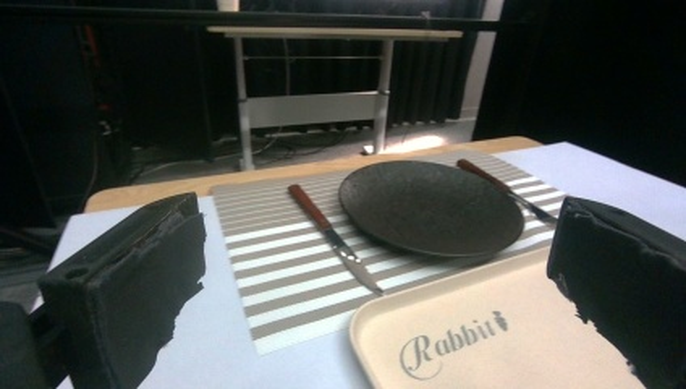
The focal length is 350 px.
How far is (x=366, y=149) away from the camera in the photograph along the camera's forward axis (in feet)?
7.085

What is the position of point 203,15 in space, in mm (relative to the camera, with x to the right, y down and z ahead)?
(-378, -485, 943)

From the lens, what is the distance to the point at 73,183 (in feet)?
4.080

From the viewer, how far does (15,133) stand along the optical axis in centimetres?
106.0

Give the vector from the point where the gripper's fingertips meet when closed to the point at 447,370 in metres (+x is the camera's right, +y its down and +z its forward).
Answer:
(0.062, 0.113, 0.128)

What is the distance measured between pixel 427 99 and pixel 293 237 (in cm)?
244.5

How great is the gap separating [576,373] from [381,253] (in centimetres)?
17.8

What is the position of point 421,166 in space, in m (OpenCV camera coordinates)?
(0.109, -0.040, 0.491)

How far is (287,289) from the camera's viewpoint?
303 millimetres

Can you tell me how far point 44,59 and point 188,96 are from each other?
1.828 feet

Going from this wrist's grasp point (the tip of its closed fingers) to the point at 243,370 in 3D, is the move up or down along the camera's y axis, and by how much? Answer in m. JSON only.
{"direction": "down", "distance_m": 0.111}

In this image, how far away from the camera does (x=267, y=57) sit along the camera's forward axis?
184.8cm

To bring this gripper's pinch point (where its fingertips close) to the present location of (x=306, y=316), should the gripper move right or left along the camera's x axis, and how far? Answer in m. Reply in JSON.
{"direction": "left", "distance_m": 0.039}

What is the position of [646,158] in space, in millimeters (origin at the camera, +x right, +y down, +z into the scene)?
(896, -109, 1030)

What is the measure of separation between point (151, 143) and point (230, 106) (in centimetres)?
51.9

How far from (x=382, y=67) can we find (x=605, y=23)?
948mm

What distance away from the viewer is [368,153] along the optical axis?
6.954ft

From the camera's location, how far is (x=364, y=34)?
1198 mm

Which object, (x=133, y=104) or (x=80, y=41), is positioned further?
(x=133, y=104)

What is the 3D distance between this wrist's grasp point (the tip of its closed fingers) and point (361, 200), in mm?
299

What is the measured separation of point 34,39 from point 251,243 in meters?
1.174

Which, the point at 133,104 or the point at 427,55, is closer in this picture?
the point at 133,104

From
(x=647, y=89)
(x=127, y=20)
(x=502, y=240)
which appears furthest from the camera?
(x=647, y=89)

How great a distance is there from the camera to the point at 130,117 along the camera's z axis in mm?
1771

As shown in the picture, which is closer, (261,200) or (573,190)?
(261,200)

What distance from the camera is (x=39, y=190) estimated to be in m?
1.166

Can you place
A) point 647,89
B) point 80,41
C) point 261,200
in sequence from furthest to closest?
point 80,41, point 647,89, point 261,200
